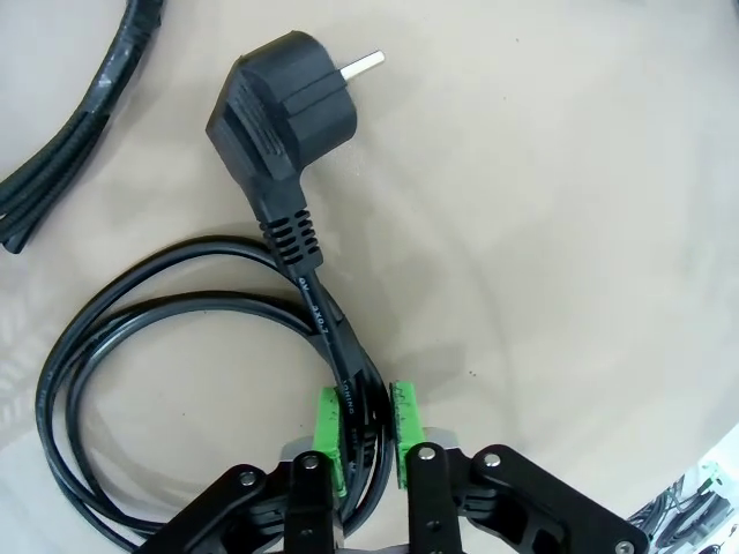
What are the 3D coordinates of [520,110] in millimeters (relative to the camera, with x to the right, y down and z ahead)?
(57, -64, 141)

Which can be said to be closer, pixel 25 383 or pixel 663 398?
pixel 25 383

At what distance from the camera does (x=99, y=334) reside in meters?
0.137

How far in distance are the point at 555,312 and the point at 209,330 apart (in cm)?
14.4

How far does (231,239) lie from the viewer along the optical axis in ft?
0.445

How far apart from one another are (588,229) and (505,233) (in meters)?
0.042

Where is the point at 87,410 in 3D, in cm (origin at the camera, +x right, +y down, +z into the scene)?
(-12.6, 5.7, 15.1)

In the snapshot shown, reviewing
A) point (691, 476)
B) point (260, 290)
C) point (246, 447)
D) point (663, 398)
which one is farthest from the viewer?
point (691, 476)

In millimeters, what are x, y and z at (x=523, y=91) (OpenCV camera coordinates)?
(58, -71, 139)

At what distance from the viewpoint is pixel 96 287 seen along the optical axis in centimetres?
13.6

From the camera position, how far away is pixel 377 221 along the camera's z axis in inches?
5.75

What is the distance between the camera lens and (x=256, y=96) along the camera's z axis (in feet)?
0.319

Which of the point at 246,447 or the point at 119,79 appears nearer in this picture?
the point at 119,79

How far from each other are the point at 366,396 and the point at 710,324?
22.3cm

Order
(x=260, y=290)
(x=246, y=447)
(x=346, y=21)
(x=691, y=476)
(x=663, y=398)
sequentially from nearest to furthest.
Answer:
(x=346, y=21) → (x=260, y=290) → (x=246, y=447) → (x=663, y=398) → (x=691, y=476)

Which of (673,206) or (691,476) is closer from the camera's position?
(673,206)

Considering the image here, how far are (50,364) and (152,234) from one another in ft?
0.248

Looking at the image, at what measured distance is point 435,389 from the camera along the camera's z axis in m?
0.173

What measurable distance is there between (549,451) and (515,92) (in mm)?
180

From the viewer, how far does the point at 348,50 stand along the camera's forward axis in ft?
0.412

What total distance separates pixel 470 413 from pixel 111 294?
0.521 feet

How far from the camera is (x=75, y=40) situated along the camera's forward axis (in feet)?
0.346

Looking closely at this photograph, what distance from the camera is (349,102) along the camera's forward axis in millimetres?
104
